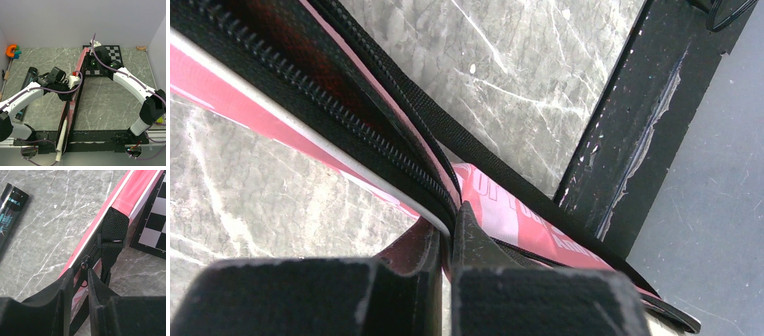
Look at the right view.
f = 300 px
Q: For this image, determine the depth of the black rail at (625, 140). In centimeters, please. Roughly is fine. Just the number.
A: 33
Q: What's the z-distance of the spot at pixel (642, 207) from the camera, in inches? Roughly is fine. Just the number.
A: 14
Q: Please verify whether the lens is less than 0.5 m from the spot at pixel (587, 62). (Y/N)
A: Y
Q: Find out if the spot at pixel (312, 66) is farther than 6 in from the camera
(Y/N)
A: N
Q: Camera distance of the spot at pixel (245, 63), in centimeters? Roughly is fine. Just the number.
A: 7
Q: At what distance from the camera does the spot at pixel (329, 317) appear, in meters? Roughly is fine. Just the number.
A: 0.03
